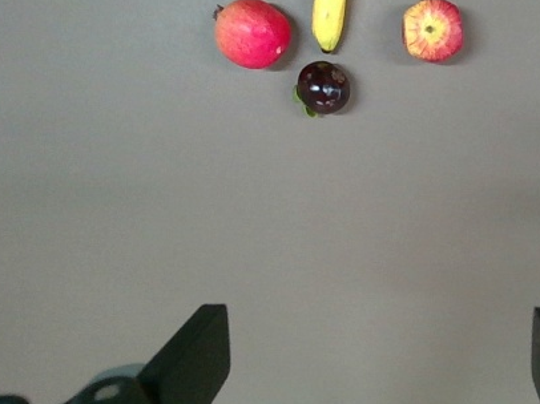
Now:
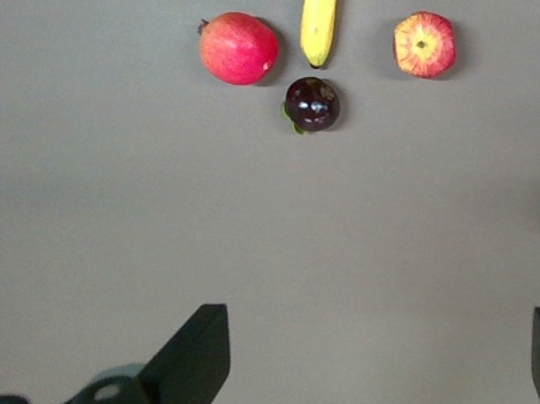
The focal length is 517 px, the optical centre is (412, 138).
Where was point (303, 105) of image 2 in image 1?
[315, 88]
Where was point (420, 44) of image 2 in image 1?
[429, 29]
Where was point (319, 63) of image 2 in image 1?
[330, 47]
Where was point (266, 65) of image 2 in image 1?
[279, 49]
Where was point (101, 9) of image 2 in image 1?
out of view
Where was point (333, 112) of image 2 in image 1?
[343, 95]
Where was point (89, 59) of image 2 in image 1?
[108, 43]
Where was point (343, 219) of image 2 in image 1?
[352, 201]
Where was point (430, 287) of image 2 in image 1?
[436, 267]
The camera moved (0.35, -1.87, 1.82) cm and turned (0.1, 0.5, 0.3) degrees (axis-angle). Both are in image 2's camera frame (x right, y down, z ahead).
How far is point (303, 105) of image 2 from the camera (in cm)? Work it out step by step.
In image 1: (315, 88)
Lens distortion: small
Corrected for the turn = (315, 88) rotated by (-0.1, -0.5, -0.3) degrees = (310, 89)
Shift in y = 89 - 105 = -16 px
Pixels from centre = 89 - 138 = -49 px
Depth = (focal length · move down - pixels from centre · move ahead) / shift = (517 · (-1.87) - (-49) · 1.82) / (-16) = (-966.79 - (-89.18)) / (-16) = -877.61 / (-16) = 54.9 cm
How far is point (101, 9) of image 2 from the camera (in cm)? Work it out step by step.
In image 1: out of view, so can't triangulate
Depth ≈ 59.5 cm
